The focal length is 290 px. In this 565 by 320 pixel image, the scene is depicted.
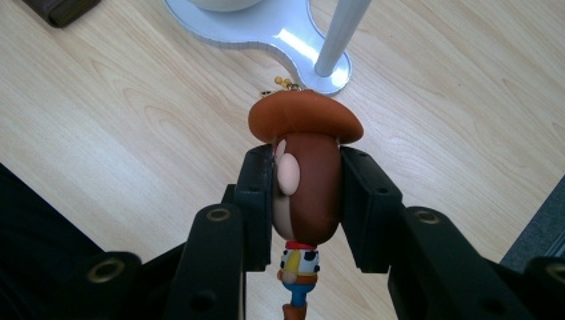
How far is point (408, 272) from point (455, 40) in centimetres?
35.0

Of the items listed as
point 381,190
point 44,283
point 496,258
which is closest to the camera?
point 381,190

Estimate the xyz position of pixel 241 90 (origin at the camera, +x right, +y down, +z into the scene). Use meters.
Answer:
(-0.043, -0.075, 0.313)

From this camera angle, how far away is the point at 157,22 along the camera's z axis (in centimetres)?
31.3

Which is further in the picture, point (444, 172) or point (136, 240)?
point (444, 172)

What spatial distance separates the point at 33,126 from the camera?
30.0 centimetres

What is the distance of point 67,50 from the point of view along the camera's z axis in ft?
1.007

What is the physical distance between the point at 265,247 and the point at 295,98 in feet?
0.153

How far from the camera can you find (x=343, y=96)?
0.318m

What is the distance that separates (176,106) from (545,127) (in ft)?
1.360

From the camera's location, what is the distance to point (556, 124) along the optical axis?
0.329 m

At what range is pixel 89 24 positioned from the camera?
1.014 feet

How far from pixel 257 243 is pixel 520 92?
1.270 feet

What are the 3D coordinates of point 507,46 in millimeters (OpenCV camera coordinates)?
(260, -131, 332)

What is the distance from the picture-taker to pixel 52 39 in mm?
307

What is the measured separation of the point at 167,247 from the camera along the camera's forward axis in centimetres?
29.9

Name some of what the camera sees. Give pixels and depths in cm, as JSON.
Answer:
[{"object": "white stand", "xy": [267, 31], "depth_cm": 30.4}]

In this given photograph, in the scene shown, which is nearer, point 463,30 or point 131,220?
point 131,220
